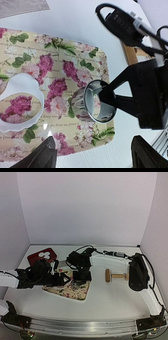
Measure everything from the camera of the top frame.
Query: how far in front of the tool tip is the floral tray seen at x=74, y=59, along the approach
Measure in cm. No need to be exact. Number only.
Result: 17
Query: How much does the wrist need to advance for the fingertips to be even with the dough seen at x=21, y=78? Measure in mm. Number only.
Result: 86
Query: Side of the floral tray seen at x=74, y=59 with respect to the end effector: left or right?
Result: left
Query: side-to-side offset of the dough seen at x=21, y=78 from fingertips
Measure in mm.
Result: left: 117
